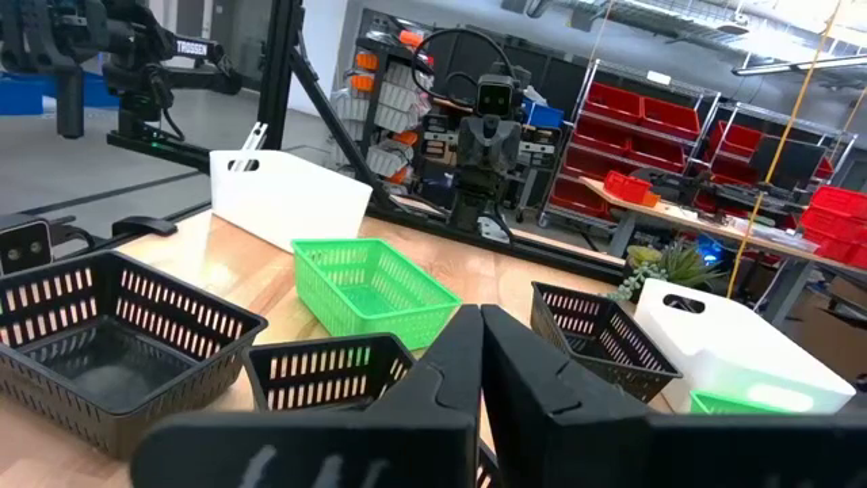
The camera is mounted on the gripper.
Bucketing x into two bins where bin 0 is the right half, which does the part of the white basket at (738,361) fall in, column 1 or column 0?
column 0
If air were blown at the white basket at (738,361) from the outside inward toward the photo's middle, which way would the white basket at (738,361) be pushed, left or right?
left
